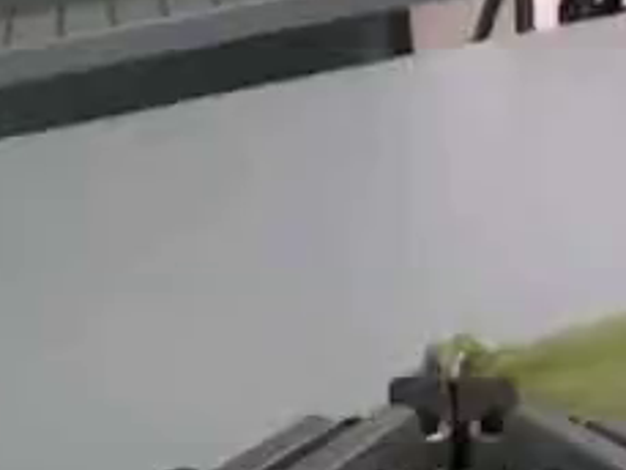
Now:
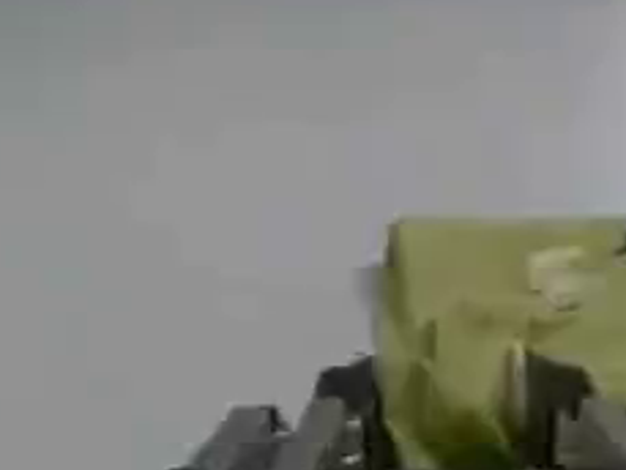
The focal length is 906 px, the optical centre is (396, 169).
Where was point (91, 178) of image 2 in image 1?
out of view
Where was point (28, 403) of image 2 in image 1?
out of view
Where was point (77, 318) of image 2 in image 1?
out of view
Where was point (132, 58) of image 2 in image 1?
out of view
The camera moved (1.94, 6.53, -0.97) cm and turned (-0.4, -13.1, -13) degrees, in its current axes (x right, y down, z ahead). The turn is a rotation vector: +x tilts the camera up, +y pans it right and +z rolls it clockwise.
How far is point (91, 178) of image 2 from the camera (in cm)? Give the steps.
In image 1: out of view, so can't triangulate
Estimated depth ≈ 33.1 cm
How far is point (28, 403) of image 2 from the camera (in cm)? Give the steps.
In image 1: out of view, so can't triangulate
Estimated depth ≈ 22.1 cm
